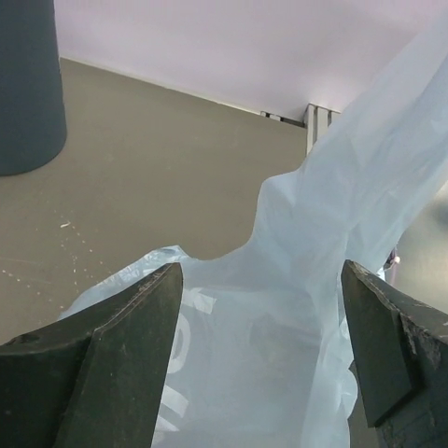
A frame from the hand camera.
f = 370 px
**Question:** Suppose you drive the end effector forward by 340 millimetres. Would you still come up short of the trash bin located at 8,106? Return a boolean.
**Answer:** False

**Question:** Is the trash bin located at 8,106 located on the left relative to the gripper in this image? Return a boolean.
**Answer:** True

